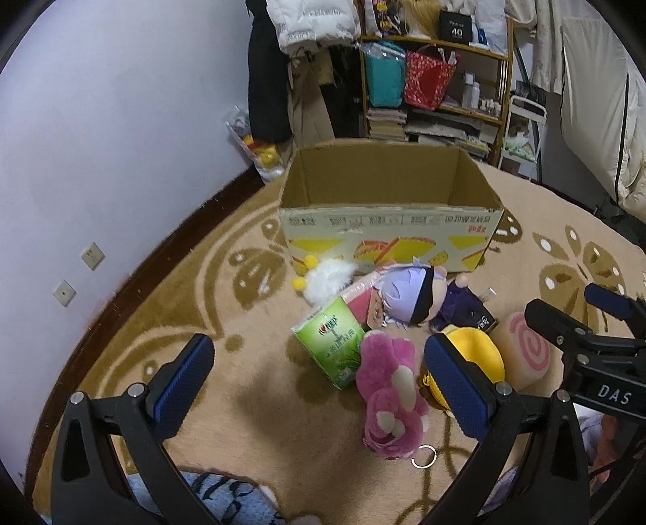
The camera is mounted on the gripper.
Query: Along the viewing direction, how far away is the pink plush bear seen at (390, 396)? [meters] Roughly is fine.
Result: Around 0.17 meters
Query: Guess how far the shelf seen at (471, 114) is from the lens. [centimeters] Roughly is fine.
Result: Around 82 centimeters
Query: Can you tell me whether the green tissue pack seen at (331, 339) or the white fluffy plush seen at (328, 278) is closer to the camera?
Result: The green tissue pack
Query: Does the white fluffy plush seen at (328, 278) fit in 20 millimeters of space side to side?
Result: No
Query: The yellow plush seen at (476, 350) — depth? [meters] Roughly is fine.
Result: Around 0.19 meters
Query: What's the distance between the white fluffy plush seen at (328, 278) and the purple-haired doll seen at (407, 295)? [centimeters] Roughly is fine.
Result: Around 9 centimeters
